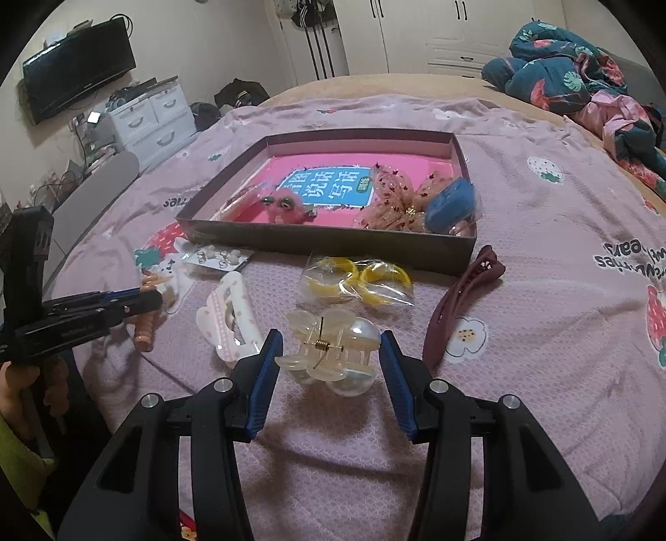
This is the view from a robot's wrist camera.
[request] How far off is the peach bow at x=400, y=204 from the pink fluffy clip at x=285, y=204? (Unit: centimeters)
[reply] 10.7
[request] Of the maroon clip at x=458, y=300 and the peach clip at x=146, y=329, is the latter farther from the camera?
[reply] Yep
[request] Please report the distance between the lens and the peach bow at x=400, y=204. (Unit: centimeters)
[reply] 21.7
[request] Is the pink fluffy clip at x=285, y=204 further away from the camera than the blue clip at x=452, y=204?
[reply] Yep
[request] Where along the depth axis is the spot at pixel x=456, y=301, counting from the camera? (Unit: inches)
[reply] 6.1
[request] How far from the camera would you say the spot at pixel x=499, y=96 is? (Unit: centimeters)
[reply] 68.3
